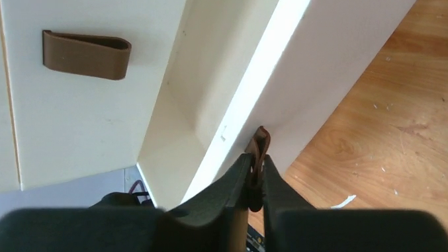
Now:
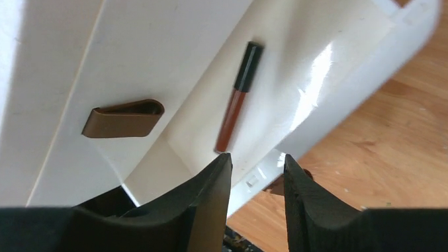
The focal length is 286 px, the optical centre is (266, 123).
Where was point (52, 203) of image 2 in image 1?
[51, 161]
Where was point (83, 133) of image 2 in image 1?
[44, 63]
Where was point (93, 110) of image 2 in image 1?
[43, 31]
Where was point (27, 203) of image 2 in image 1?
[16, 149]
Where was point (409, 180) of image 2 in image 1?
out of view
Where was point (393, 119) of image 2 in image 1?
out of view
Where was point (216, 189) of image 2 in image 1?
on the gripper
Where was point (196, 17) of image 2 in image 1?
out of view
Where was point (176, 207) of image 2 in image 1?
on the gripper
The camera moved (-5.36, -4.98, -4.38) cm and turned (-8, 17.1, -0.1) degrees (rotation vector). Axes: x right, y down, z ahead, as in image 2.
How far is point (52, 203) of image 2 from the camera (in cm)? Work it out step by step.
Match in image 1: (51, 161)
Lens distortion: small
Without the rotation = (51, 161) rotated by (8, -17.1, 0.1) degrees = (-124, 126)
Shift in x = -124 − 52 = -176 px
Pixels from centre = -124 − 266 = -390 px
Depth = (focal length × move right − pixels from centre × move ahead) / shift = (286 × (-5.36) − (-390) × (-4.38)) / (-176) = (-1532.96 − 1708.2) / (-176) = -3241.16 / (-176) = 18.4 cm
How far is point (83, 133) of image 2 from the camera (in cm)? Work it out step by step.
Match in image 1: (44, 63)
Lens distortion: small
Without the rotation = (44, 63) rotated by (8, -17.1, 0.1) degrees = (-161, -14)
Shift in x = -161 − 83 = -244 px
Pixels from centre = -161 − 266 = -427 px
Depth = (focal length × move right − pixels from centre × move ahead) / shift = (286 × (-5.36) − (-427) × (-4.38)) / (-244) = (-1532.96 − 1870.26) / (-244) = -3403.22 / (-244) = 13.9 cm
